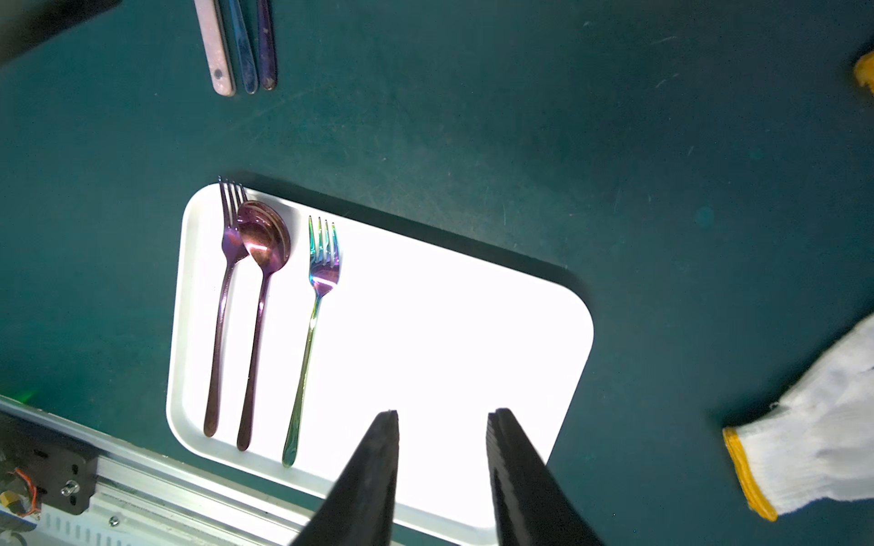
The in-plane displacement between the gripper axis and the spoon seen at (262, 228) amounts to 0.129 meters left and 0.012 meters up.
To line up with the fork seen at (326, 258), the gripper must shift left.
Moving straight along its axis, the tool tip reaches the level of the fork seen at (326, 258) after 0.145 meters.
Straight-line range from the fingertips to the tray seen at (447, 336): 0.142 meters.
